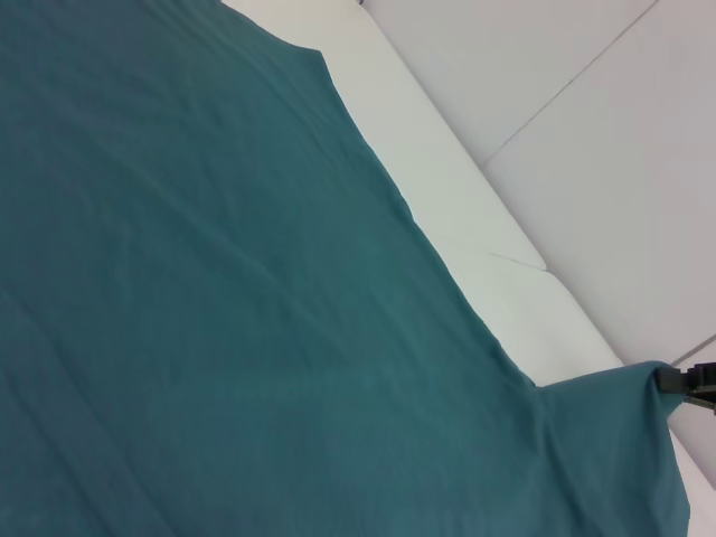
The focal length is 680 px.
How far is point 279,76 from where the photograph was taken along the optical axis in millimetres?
648

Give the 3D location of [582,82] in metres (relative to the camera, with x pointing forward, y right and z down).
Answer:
(0.917, 0.309, -0.255)

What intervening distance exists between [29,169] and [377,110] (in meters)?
0.55

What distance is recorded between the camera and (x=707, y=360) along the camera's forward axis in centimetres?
80.0

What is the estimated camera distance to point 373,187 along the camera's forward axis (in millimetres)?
630

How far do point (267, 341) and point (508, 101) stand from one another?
0.73 m

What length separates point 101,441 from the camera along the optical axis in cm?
25.6

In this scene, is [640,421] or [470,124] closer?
[640,421]

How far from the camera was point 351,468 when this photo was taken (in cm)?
34.8

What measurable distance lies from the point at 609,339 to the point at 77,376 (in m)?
0.75

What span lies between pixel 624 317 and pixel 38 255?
74.9 centimetres

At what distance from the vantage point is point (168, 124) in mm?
446

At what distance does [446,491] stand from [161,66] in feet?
1.14

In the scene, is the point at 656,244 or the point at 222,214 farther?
the point at 656,244

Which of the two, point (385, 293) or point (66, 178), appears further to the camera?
point (385, 293)

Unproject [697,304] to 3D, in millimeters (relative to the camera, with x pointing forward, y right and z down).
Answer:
(814, 410, 38)

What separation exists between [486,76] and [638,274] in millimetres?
366

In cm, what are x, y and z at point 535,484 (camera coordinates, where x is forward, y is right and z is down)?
(46.5, 12.5, 14.4)

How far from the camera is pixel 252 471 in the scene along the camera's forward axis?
0.30 meters

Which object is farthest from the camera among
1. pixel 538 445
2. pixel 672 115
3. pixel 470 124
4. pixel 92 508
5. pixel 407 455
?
pixel 470 124

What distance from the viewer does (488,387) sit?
51.9 centimetres

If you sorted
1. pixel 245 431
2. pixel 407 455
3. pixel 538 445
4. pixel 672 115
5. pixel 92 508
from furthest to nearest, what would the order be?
pixel 672 115 > pixel 538 445 > pixel 407 455 > pixel 245 431 > pixel 92 508

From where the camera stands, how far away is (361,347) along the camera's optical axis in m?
0.43
